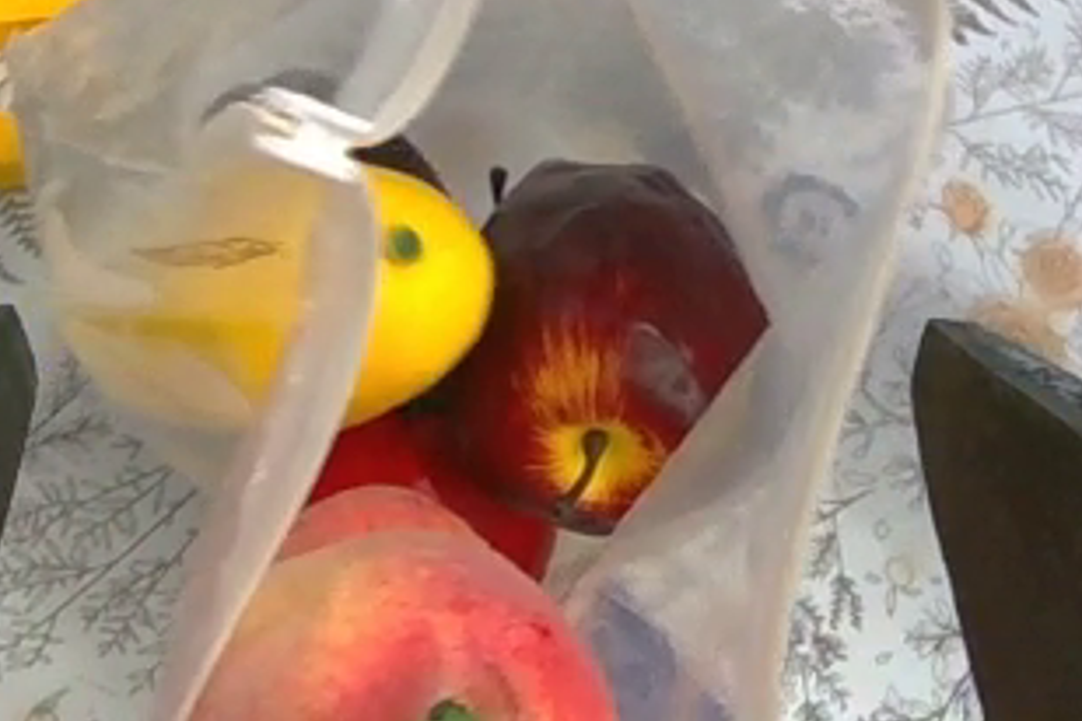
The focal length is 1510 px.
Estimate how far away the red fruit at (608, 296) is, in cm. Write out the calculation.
True size ≈ 7.5 cm
Opposite edges: (476, 477), (685, 192)
Apparent size = √((685 - 476)² + (477 - 192)²) = 353 px
Distance = focal length · true size / apparent size = 1510 · 7.5 / 353 = 32.1 cm
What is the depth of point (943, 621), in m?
0.455
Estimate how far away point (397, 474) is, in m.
0.320
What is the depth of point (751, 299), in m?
0.320
